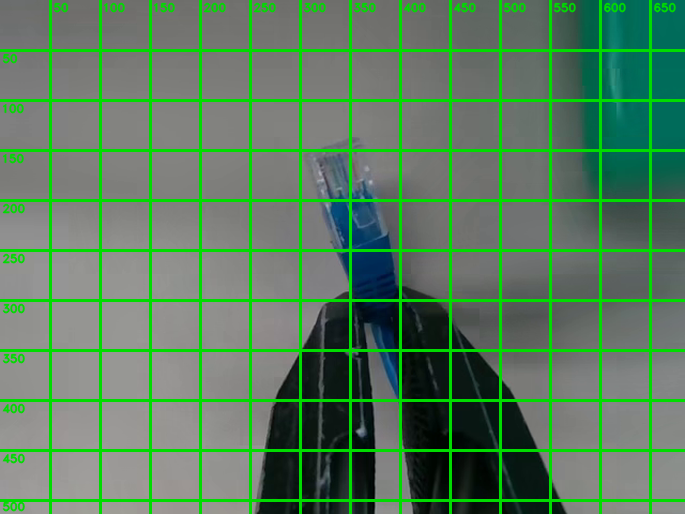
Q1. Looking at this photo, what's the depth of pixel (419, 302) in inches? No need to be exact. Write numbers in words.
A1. Three inches.

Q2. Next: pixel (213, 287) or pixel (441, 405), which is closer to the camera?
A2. Pixel (441, 405).

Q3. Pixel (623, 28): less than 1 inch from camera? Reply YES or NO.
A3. NO.

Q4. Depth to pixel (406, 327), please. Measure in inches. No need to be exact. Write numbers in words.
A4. Three inches.

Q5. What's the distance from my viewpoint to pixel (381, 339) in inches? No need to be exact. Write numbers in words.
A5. Four inches.

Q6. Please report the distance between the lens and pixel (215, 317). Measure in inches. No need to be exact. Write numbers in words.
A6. Four inches.

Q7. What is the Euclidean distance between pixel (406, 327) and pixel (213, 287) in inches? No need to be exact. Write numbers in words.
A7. Two inches.

